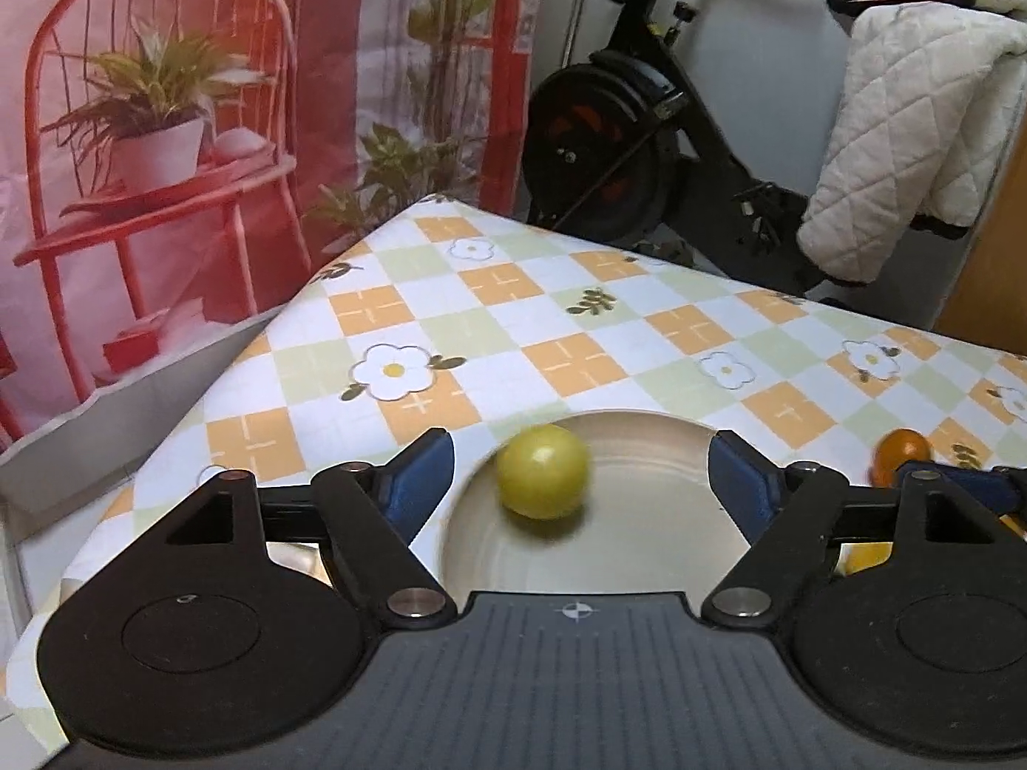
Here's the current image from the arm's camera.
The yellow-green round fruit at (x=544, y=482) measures 5 cm across.
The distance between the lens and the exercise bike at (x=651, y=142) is 119 cm.
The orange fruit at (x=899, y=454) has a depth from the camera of 30 cm.
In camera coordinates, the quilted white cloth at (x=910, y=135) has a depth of 69 cm.
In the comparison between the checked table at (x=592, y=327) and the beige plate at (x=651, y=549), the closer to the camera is the beige plate.
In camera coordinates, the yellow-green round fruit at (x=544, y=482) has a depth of 25 cm.
